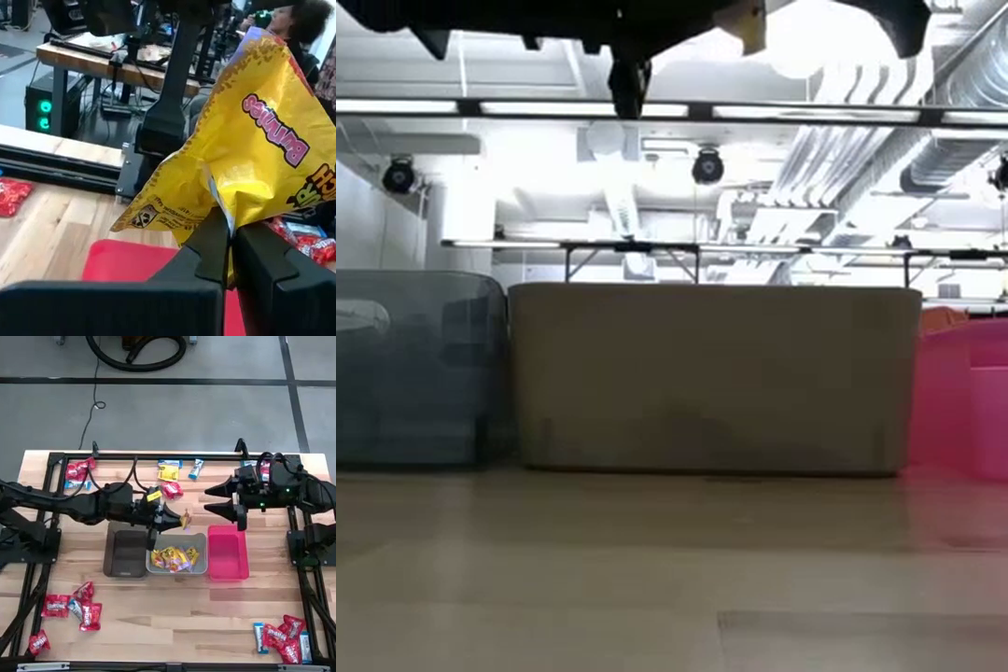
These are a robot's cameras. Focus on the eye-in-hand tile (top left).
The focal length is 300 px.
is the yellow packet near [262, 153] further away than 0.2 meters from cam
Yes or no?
No
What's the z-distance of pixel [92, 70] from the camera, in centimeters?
About 149 centimeters from the camera.
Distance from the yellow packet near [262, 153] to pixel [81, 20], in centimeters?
Around 18 centimeters, point to point.
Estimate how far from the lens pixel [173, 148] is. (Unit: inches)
I'd say 20 inches.
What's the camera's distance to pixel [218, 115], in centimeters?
The depth is 10 centimeters.
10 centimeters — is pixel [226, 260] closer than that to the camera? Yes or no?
Yes
